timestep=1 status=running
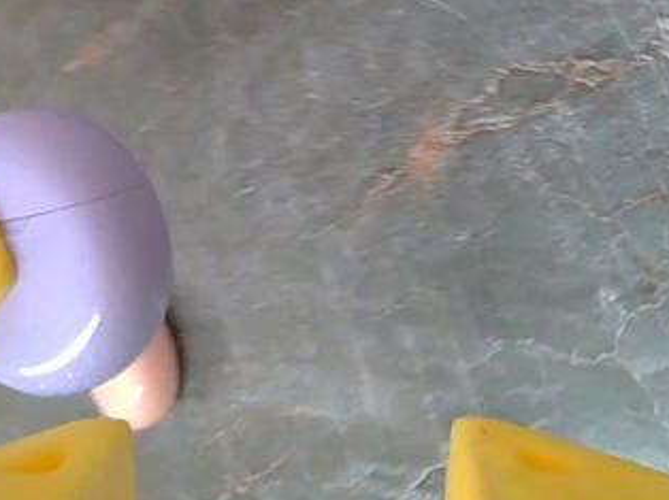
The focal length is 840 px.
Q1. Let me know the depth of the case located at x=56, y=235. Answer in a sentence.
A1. From the lens, the case located at x=56, y=235 is about 12.9 centimeters away.

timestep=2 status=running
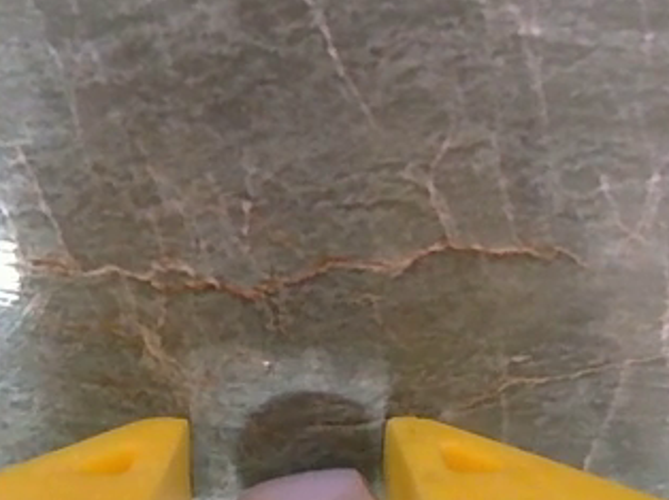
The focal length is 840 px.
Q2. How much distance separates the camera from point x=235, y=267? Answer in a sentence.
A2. Looking through the camera, point x=235, y=267 is about 8.4 centimeters away.

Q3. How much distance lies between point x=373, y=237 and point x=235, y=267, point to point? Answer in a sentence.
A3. Point x=235, y=267 lies at a distance from point x=373, y=237 of about 1.4 centimeters.

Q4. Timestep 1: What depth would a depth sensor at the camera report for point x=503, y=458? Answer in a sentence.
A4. In camera coordinates, point x=503, y=458 has a depth of 8.3 centimeters.

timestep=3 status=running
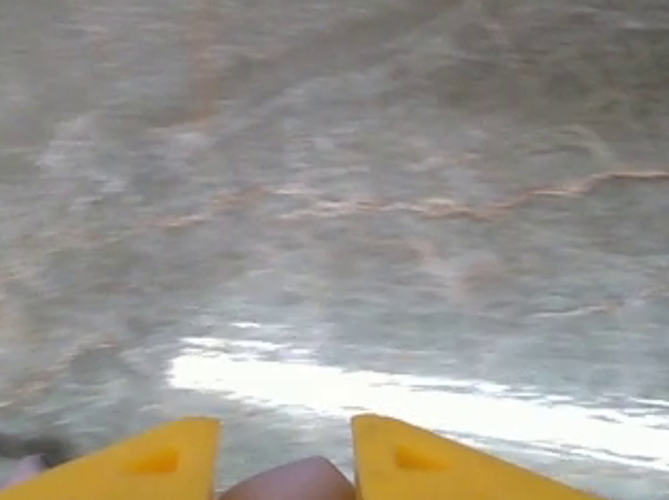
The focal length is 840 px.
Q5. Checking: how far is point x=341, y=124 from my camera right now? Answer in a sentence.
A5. The range from the camera to point x=341, y=124 is 14.0 centimeters.

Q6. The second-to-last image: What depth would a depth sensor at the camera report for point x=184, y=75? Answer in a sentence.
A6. Point x=184, y=75 lies at roughly 7.4 centimeters from the camera.

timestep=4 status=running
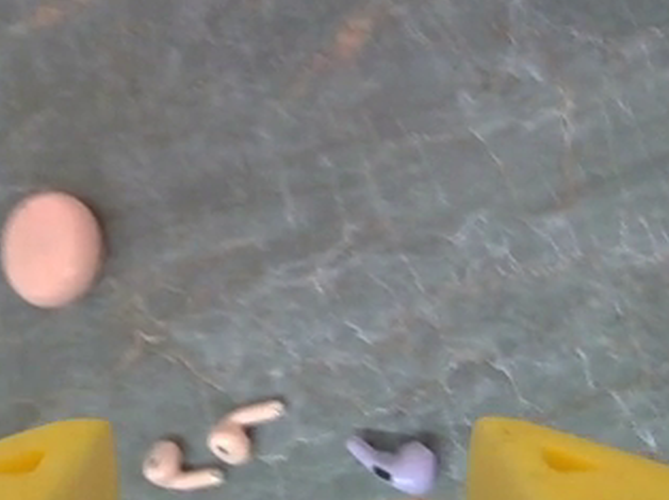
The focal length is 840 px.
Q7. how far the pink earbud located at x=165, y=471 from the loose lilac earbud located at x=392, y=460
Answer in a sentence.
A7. A string stretched from the pink earbud located at x=165, y=471 to the loose lilac earbud located at x=392, y=460 would measure 9.5 centimeters.

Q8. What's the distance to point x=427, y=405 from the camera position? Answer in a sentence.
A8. The estimated depth of point x=427, y=405 from the camera is 29.6 centimeters.

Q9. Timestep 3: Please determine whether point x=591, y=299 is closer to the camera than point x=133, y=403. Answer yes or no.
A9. Yes.

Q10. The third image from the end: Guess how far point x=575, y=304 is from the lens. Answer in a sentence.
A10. Point x=575, y=304 appears at a camera distance of 8.8 centimeters.

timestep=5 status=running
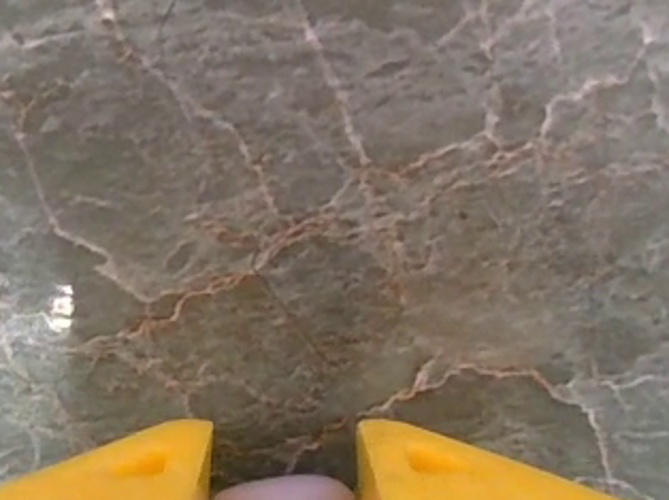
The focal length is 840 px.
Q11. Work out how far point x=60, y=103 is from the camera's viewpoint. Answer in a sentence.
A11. Seen from the camera, point x=60, y=103 lies at a depth of 7.8 centimeters.

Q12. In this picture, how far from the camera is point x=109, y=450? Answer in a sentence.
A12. Measured from the camera, point x=109, y=450 is 8.2 centimeters away.

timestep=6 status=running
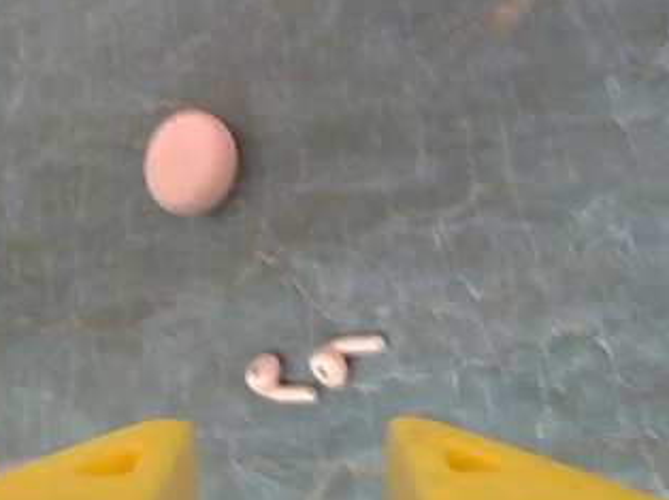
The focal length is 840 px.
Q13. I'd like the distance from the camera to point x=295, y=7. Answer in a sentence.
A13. The range from the camera to point x=295, y=7 is 37.8 centimeters.

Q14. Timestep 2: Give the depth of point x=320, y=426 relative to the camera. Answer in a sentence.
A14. The camera is separated from point x=320, y=426 by 9.5 centimeters.

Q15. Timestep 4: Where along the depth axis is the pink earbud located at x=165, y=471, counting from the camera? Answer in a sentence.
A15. The pink earbud located at x=165, y=471 has a depth from the camera of 33.4 centimeters.

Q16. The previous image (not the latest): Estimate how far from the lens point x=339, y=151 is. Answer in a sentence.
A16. Looking through the camera, point x=339, y=151 is about 8.0 centimeters away.

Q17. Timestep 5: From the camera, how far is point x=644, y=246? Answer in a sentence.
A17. The scene depth at point x=644, y=246 is 8.5 centimeters.

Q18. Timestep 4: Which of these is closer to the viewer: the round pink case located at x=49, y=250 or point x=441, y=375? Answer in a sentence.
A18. Between the round pink case located at x=49, y=250 and point x=441, y=375, the one that comes first in depth is point x=441, y=375.

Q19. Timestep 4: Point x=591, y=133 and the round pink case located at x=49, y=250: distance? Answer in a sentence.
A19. The vector from point x=591, y=133 to the round pink case located at x=49, y=250 has a length of 22.2 centimeters.

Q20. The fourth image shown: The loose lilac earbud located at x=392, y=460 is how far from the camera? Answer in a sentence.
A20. The loose lilac earbud located at x=392, y=460 lies at roughly 29.6 centimeters from the camera.

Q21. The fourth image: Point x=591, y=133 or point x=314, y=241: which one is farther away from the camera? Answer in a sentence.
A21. Of point x=591, y=133 and point x=314, y=241, the more distant from the viewpoint is point x=314, y=241.

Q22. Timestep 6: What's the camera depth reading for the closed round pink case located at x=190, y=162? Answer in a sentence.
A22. In camera coordinates, the closed round pink case located at x=190, y=162 has a depth of 37.8 centimeters.

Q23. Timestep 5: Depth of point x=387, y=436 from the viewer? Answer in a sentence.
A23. The distance between the lens and point x=387, y=436 is 8.6 centimeters.

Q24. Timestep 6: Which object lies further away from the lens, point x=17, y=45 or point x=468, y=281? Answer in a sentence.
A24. Between point x=17, y=45 and point x=468, y=281, the more distant from the lens is point x=17, y=45.

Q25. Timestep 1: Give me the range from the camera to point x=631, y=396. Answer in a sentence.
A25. The distance between the lens and point x=631, y=396 is 16.9 centimeters.

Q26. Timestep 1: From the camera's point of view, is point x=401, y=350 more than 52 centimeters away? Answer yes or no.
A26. No.

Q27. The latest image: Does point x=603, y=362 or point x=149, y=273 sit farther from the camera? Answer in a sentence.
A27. Between point x=603, y=362 and point x=149, y=273, the object deeper in the scene is point x=149, y=273.

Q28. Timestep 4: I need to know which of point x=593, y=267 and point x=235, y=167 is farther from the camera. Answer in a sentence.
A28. For point x=593, y=267 versus point x=235, y=167, the deeper object is point x=235, y=167.

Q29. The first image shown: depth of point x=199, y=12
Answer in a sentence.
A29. Point x=199, y=12 lies at roughly 24.6 centimeters from the camera.

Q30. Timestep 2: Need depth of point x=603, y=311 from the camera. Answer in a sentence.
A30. The distance from the camera to point x=603, y=311 is 8.9 centimeters.

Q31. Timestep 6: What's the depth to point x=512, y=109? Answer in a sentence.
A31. The camera sees point x=512, y=109 at a depth of 31.9 centimeters.

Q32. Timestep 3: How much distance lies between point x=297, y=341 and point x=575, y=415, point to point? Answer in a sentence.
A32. The distance of point x=297, y=341 from point x=575, y=415 is about 5.0 centimeters.

